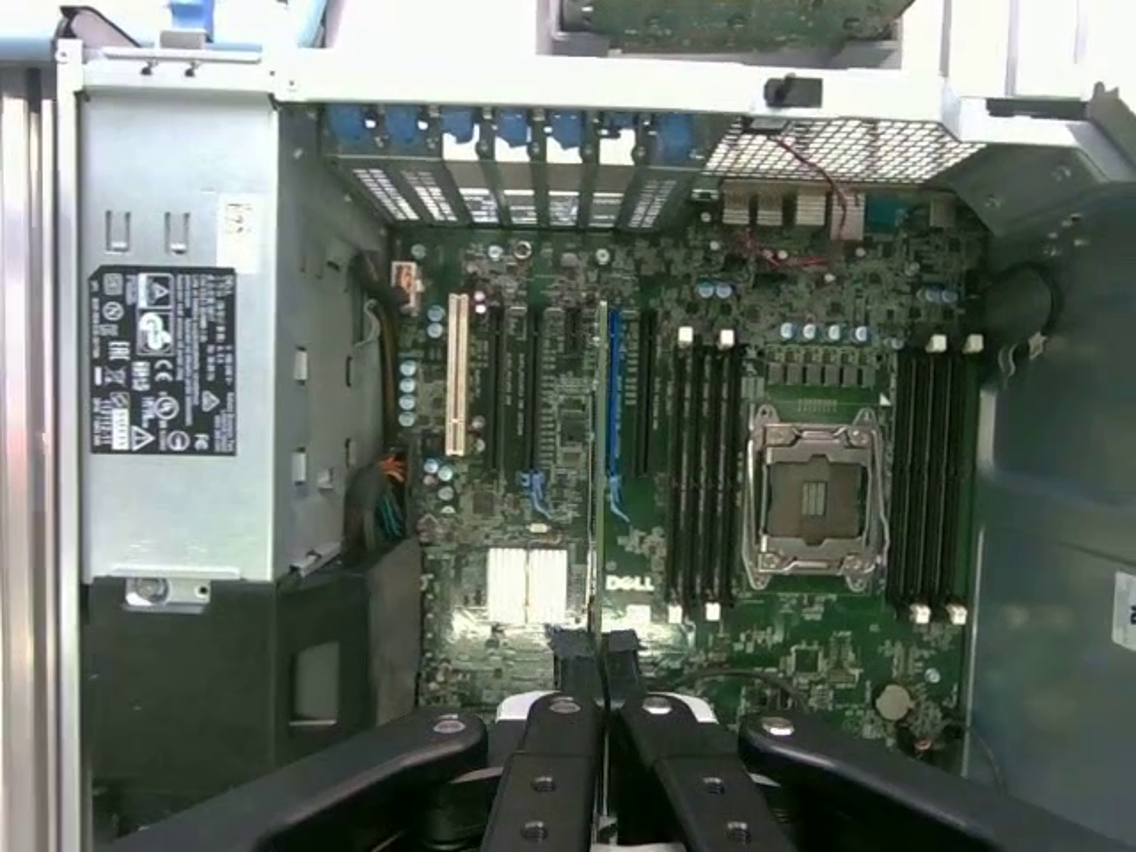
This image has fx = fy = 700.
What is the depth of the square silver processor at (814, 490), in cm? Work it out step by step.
Real size ≈ 8.3 cm
Opposite edges: (813, 573), (816, 424)
Apparent size = sqrt((816 - 813)^2 + (573 - 424)^2) = 149 px
Distance = focal length * real size / apparent size = 700 * 8.3 / 149 = 39.0 cm
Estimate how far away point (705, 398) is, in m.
0.385
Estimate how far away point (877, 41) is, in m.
0.354
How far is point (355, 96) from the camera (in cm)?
22.9
